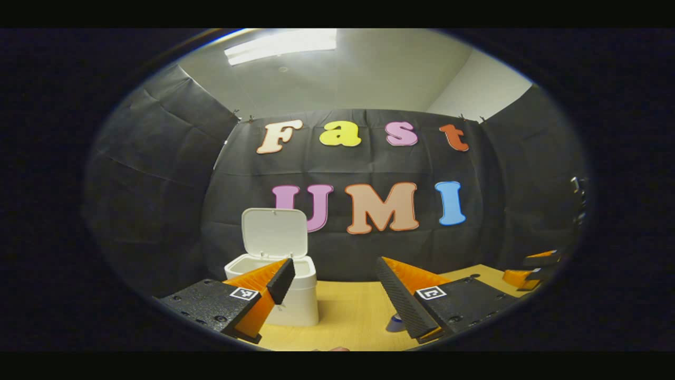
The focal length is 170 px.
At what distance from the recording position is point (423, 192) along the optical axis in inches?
29.45

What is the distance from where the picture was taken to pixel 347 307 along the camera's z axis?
1.574 ft

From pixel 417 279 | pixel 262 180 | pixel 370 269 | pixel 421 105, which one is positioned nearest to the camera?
pixel 417 279

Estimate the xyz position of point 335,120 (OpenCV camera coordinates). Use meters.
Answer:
(-0.011, -0.506, 0.942)

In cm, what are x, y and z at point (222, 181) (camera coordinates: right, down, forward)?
(-69.0, -7.0, 82.6)

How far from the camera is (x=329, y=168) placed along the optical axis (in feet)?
2.703

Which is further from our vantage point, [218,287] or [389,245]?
[389,245]

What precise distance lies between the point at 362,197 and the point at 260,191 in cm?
52.6

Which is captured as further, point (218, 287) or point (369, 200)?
point (369, 200)

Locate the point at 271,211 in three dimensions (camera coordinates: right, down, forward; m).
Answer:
(-0.184, 0.063, 0.433)

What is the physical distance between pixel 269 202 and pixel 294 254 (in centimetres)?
44.4

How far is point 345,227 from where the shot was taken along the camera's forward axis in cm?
74.6

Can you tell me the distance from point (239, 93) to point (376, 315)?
3.214m

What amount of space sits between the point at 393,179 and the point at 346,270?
55.2cm

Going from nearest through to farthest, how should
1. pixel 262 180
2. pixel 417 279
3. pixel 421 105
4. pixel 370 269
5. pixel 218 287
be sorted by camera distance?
pixel 218 287, pixel 417 279, pixel 370 269, pixel 262 180, pixel 421 105

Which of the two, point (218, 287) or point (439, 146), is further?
point (439, 146)

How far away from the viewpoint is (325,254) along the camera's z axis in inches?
28.76

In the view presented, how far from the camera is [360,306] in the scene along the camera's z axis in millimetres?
479

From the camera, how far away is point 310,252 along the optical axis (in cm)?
73.5

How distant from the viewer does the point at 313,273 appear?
0.311m

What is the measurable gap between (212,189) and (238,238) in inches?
15.10

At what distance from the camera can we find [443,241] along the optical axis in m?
0.675

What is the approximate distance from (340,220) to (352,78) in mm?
2216
